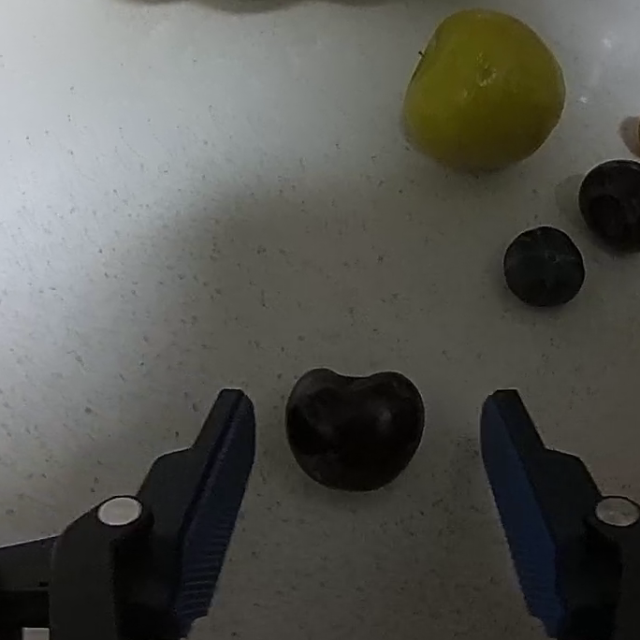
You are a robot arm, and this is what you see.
With zero at the image's left edge, would a horizontal ruler reading at the green fruit located at x=485, y=94 exceed one at the dark plum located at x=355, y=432?
yes
From the camera's view, the green fruit located at x=485, y=94 is not on which side of the dark plum: left or right?
left
If a scanner read this picture from top to bottom, which of the green fruit located at x=485, y=94 or the dark plum would get scanned first?
the green fruit
Viewed upside down, would the green fruit located at x=485, y=94 look higher in the photo than the dark plum?
no
